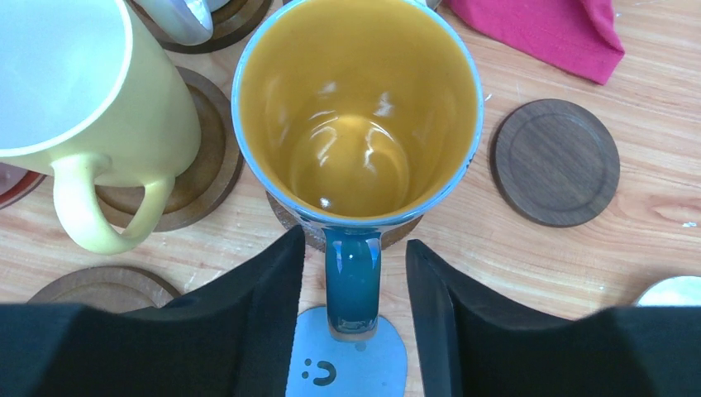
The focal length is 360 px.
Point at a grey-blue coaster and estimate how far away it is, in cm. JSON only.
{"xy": [336, 368], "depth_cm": 21.7}
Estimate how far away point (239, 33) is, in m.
0.246
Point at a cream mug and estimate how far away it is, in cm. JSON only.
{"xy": [101, 123], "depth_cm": 12.9}
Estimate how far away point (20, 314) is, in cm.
3.4
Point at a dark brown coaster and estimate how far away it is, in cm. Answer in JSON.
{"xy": [555, 163], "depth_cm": 24.1}
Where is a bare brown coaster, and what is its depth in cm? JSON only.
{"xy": [115, 289], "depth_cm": 21.1}
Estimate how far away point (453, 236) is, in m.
0.236
